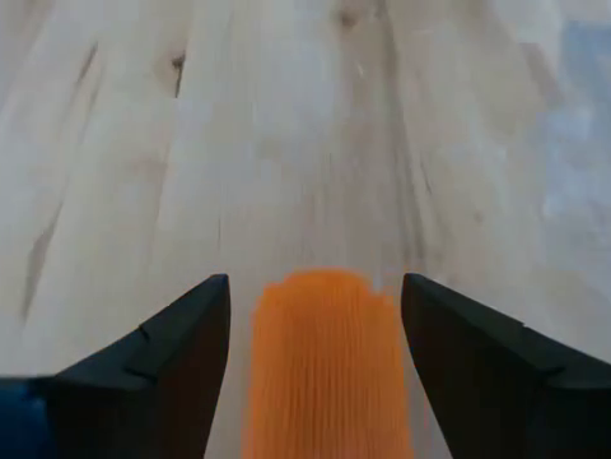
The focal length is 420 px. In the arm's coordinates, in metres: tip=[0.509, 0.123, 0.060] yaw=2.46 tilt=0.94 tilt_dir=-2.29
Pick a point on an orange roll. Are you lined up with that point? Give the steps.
Orange roll: at (327, 408)
Spot straight below the gripper: (307, 337)
Gap right in the image ≈ 0.006 m
Gap up in the image ≈ -0.021 m
Image right, in the arm's axes = (cos(yaw), sin(yaw)) = (cos(2.46), sin(2.46)) = (-0.777, 0.630)
Image up, in the arm's axes = (-sin(yaw), cos(yaw)) = (-0.630, -0.777)
Move = gap right × image right + gap up × image up = 0.006 × (-0.777, 0.630) + (-0.021) × (-0.630, -0.777) = (0.009, 0.020) m
New position = tip + move = (0.509, 0.123) + (0.009, 0.020) = (0.518, 0.143) m
Distance to move = √(0.009² + 0.020²) = 0.022 m
Lined up (within 0.02 m)? 0.022 ≥ 0.02, so no
